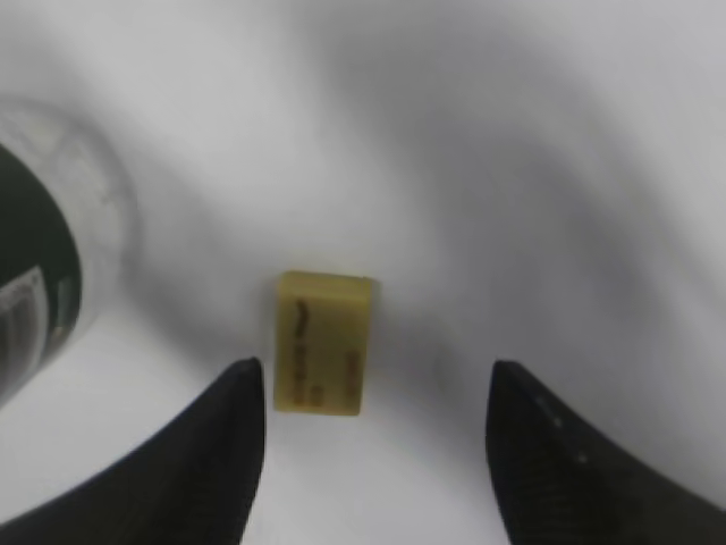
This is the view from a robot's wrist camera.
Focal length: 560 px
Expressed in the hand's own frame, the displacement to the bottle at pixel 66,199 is 2.3 in left, 1.7 in up and 0.1 in forward.
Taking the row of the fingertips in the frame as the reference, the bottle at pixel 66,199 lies above it.
